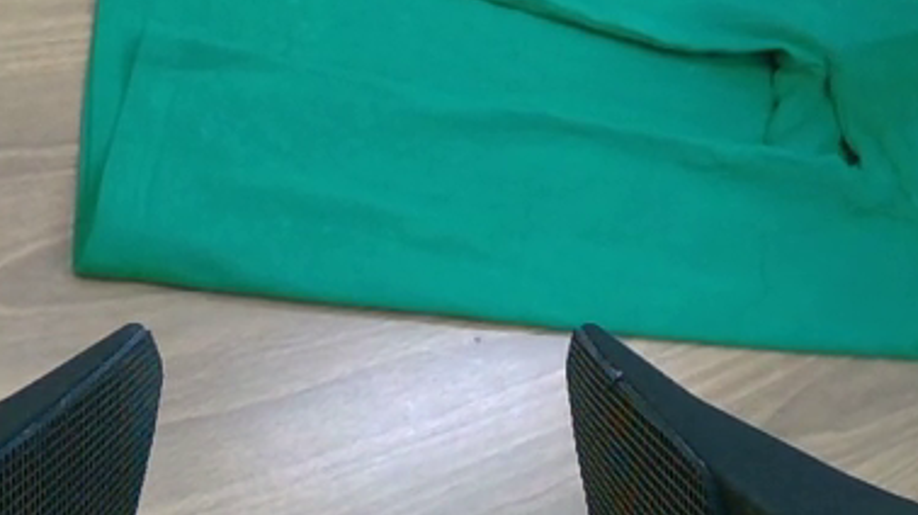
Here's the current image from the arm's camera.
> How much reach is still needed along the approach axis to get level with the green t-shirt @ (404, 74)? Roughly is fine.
0.25 meters
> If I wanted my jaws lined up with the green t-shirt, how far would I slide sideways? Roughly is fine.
right: 0.01 meters
